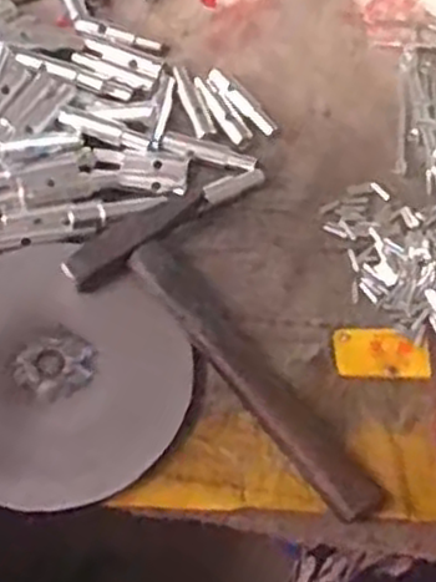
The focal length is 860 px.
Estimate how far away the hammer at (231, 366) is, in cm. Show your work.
Edges: (217, 178), (346, 522)
Real size across the line of sight ≈ 17.0 cm
Size in the image = √((346 - 217)² + (522 - 178)²) = 367 px
Distance = focal length · real size / size in the image = 860 · 17.0 / 367 = 39.8 cm
